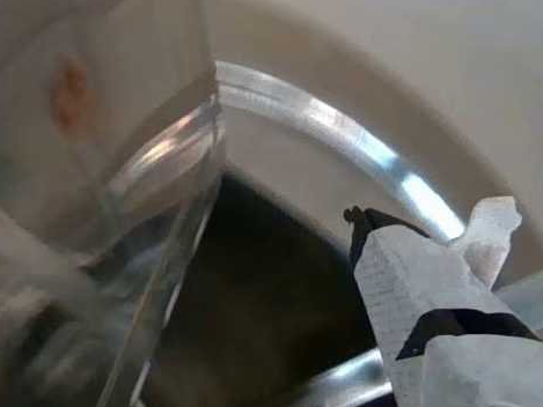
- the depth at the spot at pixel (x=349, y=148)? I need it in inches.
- Roughly 11.1 in.
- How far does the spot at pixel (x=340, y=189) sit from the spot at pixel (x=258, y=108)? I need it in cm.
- Roughly 4.2 cm.
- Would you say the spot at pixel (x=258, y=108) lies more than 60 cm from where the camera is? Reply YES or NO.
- NO.
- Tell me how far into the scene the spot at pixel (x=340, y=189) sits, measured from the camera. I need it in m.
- Roughly 0.279 m.
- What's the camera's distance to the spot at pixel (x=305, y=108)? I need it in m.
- Roughly 0.275 m.
